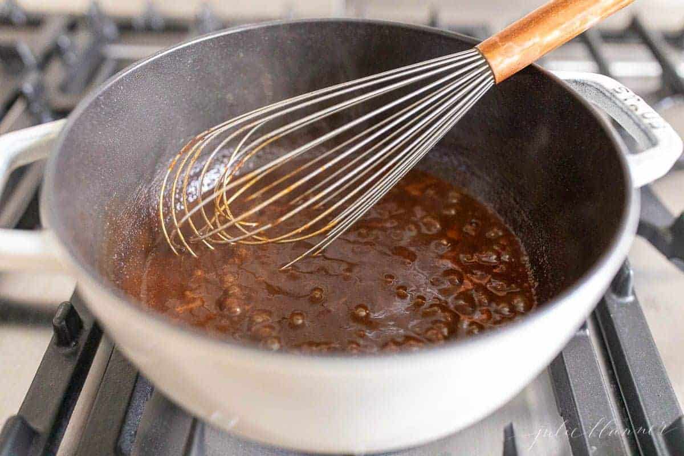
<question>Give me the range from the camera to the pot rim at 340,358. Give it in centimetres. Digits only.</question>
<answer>36.4</answer>
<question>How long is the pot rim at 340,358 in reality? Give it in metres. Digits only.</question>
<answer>0.235</answer>
